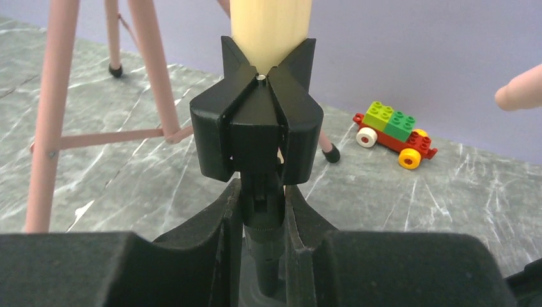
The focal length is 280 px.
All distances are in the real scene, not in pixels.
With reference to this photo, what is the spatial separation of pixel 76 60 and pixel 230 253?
517mm

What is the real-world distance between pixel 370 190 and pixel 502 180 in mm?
207

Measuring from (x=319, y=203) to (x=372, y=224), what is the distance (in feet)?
0.214

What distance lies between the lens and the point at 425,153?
37.0 centimetres

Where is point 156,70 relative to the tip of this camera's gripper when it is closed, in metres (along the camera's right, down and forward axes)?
(-0.102, -0.093, 0.100)

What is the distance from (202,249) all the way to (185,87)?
1.380 ft

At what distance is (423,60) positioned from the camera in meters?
0.368

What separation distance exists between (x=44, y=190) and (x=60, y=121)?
0.050 metres

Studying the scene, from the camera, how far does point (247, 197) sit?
119 mm

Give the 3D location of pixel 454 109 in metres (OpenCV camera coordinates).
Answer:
(0.260, -0.063, 0.401)

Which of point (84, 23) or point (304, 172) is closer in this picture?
point (304, 172)

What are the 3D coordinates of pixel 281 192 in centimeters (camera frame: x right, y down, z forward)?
(0.2, 1.8, 12.3)

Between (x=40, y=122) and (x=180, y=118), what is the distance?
22.9 cm

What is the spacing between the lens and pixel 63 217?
28.6cm

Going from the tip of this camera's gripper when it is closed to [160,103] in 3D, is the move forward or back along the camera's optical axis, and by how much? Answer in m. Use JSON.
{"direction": "forward", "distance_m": 0.129}

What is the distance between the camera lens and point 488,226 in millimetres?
338

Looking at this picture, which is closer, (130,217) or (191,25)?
(130,217)

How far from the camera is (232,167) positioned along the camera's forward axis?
0.314 feet

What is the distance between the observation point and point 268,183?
114 mm

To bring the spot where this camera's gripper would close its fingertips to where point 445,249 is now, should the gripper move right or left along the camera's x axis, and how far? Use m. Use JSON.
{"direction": "right", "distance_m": 0.026}

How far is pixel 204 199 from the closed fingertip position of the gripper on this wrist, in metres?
0.189

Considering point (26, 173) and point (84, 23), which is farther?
point (84, 23)

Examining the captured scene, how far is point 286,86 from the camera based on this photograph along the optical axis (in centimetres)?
10.1

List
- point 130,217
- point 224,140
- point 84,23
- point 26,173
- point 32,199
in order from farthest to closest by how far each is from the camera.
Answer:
point 84,23 → point 26,173 → point 130,217 → point 32,199 → point 224,140

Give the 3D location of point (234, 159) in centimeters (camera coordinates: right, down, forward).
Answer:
(-1.4, 0.2, 9.4)

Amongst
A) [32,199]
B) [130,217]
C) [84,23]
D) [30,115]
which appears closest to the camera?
[32,199]

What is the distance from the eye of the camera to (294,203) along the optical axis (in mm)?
105
